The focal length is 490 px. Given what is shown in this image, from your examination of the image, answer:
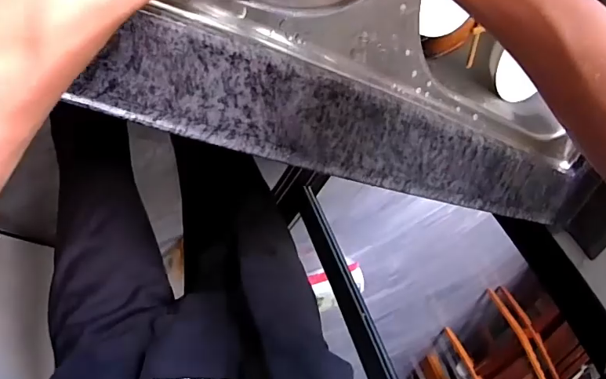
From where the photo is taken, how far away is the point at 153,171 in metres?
1.342

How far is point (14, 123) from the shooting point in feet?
0.533

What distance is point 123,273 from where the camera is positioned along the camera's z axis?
0.565m

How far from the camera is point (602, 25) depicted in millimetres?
213

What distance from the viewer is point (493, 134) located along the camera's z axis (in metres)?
0.541

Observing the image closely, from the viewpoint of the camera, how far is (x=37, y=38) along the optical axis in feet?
0.474

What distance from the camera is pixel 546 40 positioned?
0.742 feet

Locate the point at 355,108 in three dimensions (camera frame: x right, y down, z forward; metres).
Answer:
(0.046, -0.068, 0.414)

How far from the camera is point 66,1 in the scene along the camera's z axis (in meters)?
0.141

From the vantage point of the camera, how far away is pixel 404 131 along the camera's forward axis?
17.99 inches
